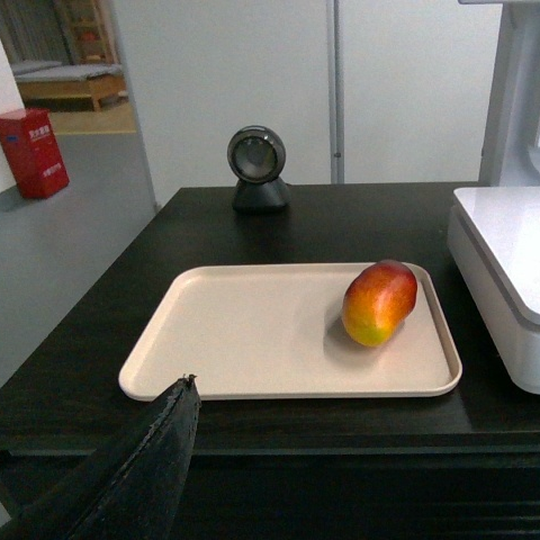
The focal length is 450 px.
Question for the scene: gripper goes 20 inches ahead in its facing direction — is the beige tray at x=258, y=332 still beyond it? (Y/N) N
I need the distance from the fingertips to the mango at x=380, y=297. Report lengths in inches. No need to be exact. 13 inches
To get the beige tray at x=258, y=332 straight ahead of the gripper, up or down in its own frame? down
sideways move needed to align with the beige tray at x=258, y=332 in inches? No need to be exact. 4 inches left
